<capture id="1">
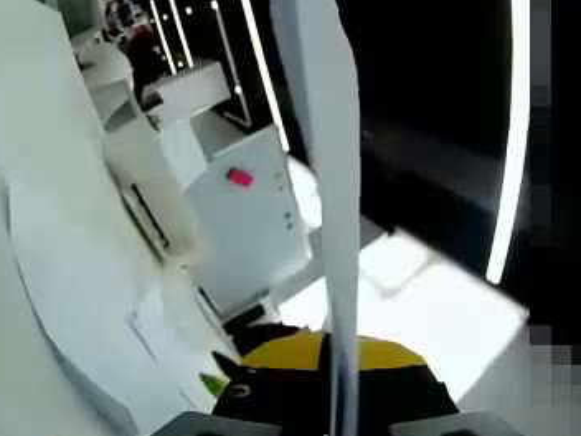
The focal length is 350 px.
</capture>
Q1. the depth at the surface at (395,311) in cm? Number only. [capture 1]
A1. 286

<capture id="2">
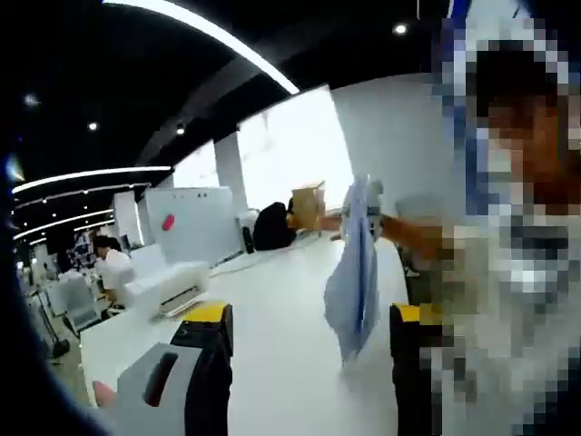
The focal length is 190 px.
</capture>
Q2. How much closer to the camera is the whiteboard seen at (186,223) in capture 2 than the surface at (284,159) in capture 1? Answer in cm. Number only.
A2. 33

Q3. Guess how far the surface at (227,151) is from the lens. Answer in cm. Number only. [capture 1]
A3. 129

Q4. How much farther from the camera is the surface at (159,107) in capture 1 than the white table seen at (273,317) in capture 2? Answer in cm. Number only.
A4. 463

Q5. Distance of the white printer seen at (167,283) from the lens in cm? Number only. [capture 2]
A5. 62

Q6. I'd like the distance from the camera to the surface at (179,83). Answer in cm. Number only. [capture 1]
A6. 520

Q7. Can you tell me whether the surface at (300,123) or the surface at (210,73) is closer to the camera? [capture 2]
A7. surface at (210,73)

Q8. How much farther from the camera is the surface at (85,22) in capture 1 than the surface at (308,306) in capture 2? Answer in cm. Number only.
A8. 109

